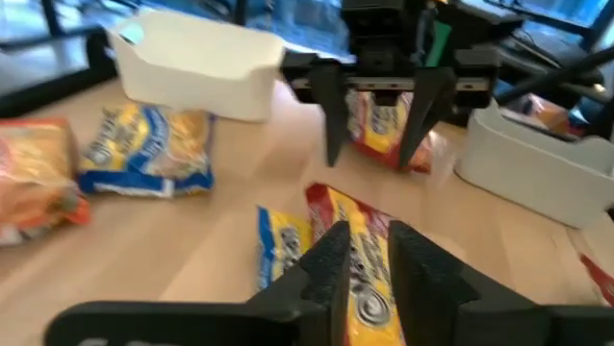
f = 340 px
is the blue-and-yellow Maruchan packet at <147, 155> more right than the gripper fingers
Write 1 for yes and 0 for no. 0
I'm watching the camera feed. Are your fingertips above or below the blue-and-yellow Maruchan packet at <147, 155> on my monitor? below
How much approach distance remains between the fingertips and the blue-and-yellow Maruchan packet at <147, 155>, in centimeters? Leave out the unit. 19.9
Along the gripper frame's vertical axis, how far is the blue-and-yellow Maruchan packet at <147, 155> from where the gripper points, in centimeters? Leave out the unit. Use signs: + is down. 3.4
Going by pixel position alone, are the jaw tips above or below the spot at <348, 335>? above
